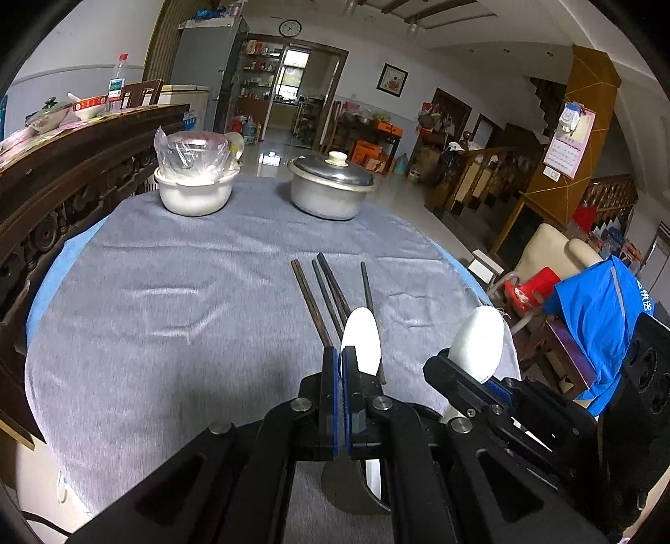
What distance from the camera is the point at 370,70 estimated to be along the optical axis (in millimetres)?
3250

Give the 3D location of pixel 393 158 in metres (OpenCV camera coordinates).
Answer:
(1.084, -2.348, 4.201)

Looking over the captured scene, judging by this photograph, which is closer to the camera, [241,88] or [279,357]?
[279,357]

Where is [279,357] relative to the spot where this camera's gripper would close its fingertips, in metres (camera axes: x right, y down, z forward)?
(-0.060, 0.043, 0.140)

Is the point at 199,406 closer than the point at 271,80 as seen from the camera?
Yes

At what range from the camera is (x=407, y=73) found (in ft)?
10.85

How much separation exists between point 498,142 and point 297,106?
14.573 feet

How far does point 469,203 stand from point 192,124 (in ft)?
10.76

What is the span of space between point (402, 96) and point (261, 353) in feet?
16.64

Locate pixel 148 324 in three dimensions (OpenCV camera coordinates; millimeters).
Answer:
(-217, 43, 241)

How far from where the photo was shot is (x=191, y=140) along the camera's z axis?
34.4 centimetres

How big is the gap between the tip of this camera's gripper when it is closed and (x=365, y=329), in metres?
0.03

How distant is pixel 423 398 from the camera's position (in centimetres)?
27.5

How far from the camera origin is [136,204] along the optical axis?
0.41m

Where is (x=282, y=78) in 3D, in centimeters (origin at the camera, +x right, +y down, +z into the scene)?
(-92.8, -372.8, 338.3)

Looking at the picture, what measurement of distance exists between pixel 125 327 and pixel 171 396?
10.9cm

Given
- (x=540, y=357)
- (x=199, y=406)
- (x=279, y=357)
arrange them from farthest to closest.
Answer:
(x=540, y=357)
(x=279, y=357)
(x=199, y=406)

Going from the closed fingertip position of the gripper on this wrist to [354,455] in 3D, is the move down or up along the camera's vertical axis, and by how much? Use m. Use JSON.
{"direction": "down", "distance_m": 0.020}

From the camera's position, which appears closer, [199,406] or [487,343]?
[487,343]

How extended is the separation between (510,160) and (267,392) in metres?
3.87

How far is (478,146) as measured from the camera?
2.54 metres

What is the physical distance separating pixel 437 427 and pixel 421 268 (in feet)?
1.57

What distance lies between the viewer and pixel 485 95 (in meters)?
3.53

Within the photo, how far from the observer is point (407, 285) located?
0.45 metres

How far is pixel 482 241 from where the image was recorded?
2.39m

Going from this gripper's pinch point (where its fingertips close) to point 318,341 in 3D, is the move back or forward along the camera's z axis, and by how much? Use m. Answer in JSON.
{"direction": "forward", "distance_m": 0.173}

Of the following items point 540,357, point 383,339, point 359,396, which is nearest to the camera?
point 359,396
